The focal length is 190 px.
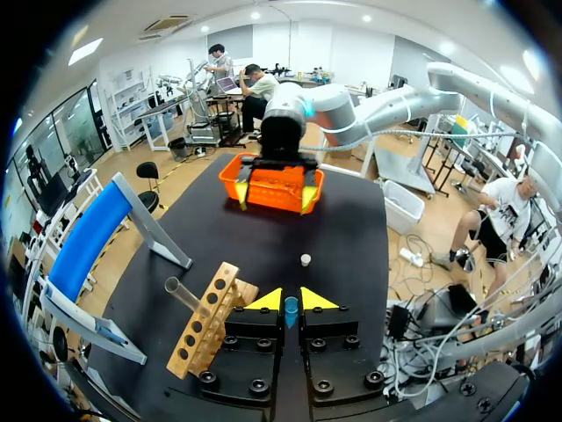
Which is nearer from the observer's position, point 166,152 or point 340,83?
point 166,152

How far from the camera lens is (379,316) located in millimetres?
342

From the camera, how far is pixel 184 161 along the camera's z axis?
2.19 m

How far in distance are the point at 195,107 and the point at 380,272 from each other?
3.01m

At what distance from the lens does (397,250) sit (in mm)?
1352

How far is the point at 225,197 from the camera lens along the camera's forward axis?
1.887 ft

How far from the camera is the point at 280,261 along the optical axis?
436mm

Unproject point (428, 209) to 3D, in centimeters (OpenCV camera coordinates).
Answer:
(158.0, -12.1, 169.9)

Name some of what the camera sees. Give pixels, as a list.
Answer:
- bluish clear test tube [291,310]

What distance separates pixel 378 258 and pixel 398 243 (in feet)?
3.88

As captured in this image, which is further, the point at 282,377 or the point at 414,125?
the point at 414,125

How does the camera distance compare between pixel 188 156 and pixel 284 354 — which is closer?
pixel 284 354

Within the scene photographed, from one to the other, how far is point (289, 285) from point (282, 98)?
0.40 meters

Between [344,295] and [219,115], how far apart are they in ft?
9.39

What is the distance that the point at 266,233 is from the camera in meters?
0.49

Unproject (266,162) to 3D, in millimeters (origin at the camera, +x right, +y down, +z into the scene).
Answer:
(-41, -100, 309)

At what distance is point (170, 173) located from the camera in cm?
199.8

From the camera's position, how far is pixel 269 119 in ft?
0.85
